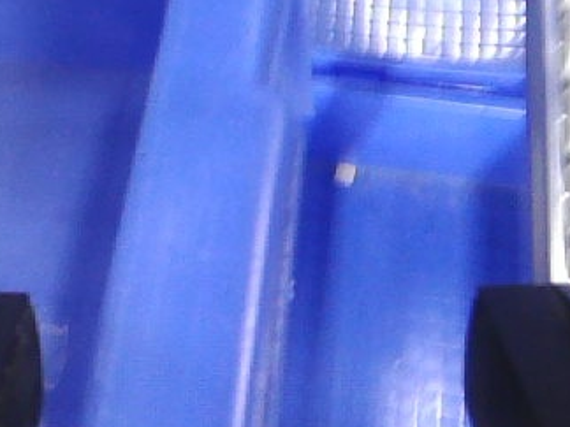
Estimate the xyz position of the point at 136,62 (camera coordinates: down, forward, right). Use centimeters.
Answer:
(-5.8, 32.7, -5.7)

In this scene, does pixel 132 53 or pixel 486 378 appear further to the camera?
pixel 132 53

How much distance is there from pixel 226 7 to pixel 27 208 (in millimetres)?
198

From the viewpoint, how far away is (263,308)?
0.128 metres

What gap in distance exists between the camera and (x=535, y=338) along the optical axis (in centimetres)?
10.6

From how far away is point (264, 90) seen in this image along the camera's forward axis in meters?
0.134

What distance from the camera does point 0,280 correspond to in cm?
30.4

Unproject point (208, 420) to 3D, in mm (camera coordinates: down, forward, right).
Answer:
(27, 116, -10)

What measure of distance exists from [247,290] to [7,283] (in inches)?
8.01

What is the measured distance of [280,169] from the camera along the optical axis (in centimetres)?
13.7

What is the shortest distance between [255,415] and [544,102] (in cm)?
26.7

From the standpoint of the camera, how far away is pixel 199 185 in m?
0.127

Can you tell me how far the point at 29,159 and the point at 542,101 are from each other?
212 mm

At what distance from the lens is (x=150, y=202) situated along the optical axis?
12.6 cm

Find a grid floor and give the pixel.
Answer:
(417, 243)

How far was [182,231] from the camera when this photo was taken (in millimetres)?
125

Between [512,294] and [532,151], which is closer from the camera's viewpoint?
[512,294]
